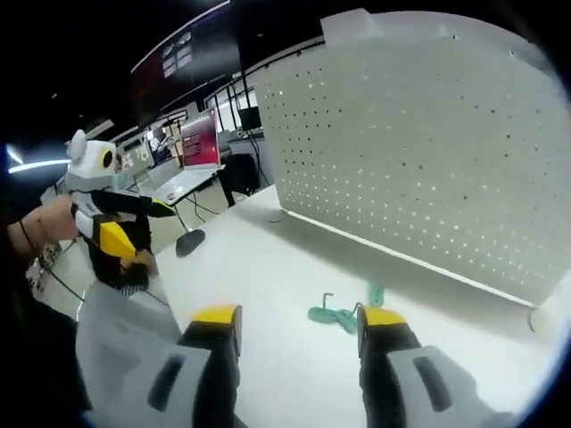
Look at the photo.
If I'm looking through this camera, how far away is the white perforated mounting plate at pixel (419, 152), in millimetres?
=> 209 millimetres
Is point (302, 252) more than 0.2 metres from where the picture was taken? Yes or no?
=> Yes
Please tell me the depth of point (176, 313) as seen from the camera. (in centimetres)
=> 27.8 centimetres
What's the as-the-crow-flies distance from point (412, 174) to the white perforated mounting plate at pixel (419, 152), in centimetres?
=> 3.7 centimetres
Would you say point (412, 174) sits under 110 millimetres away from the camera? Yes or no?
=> No
